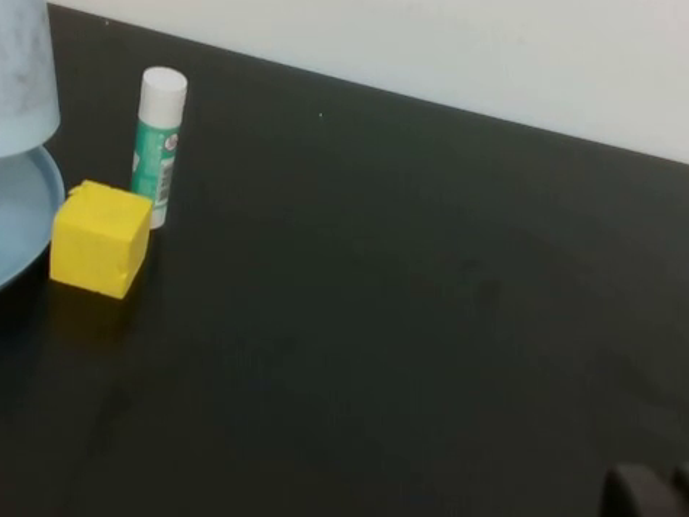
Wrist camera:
How far does point [58, 22] lie from the point of view of this shot? (in inches) Return JSON.
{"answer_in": 21.4}
Point [67, 273] and point [408, 211]: which of them is farther from the lens? Return JSON.
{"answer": "point [408, 211]"}
Checking: how far is point [344, 224] from point [506, 501]? (in inches) Return JSON.
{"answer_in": 6.9}
Point [55, 192] and point [331, 16]: which is further from the camera? Return JSON.
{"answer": "point [331, 16]"}
At what distance from the camera does point [344, 224] appear? (in inches) Return JSON.
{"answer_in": 18.4}
Are the camera and point [506, 501] separated by more than 8 inches? Return JSON.
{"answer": true}
